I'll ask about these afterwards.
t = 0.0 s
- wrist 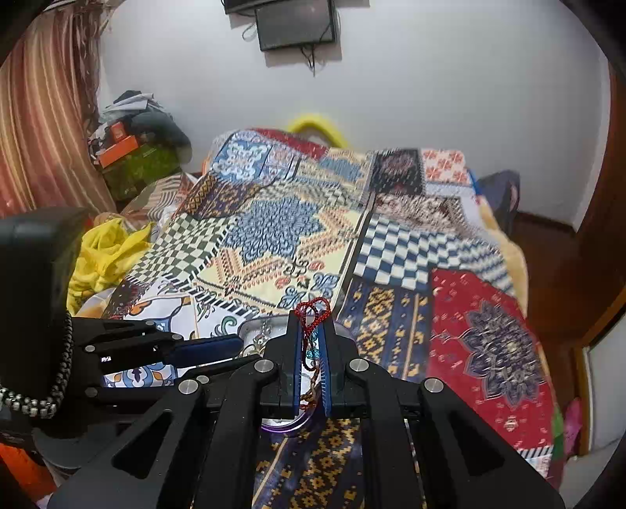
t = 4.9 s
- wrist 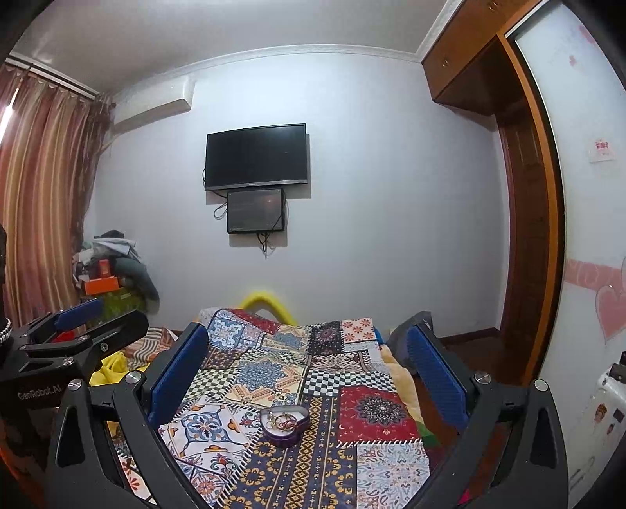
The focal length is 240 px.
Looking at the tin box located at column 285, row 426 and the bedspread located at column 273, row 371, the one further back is the bedspread.
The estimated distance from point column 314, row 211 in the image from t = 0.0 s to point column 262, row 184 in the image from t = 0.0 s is 22.8 cm.
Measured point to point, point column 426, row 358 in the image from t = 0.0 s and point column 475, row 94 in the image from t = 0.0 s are 133.7 cm apart.
